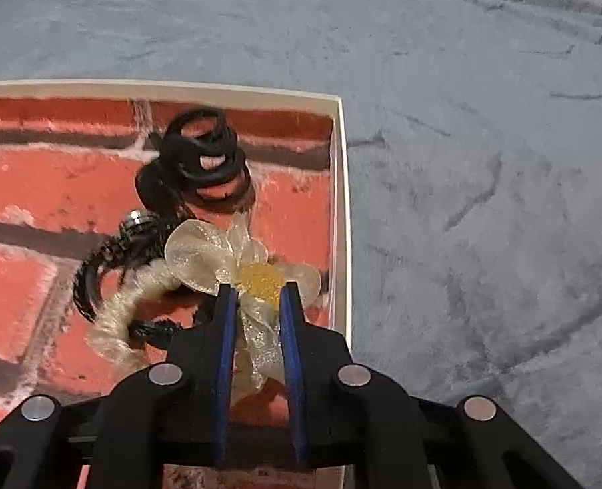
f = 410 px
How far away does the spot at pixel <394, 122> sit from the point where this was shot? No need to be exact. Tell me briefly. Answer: In camera coordinates, the spot at pixel <394, 122> has a depth of 27 cm.
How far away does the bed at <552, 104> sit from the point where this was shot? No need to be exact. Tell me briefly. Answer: In camera coordinates, the bed at <552, 104> has a depth of 31 cm.
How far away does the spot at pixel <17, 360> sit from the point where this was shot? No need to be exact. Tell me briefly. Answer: In camera coordinates, the spot at pixel <17, 360> has a depth of 14 cm.
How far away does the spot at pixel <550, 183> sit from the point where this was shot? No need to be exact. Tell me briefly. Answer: In camera coordinates, the spot at pixel <550, 183> has a depth of 25 cm.
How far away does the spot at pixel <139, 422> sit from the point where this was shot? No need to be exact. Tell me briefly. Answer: In camera coordinates, the spot at pixel <139, 422> has a depth of 6 cm.
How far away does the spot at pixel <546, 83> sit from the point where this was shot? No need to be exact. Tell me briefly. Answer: In camera coordinates, the spot at pixel <546, 83> has a depth of 33 cm.
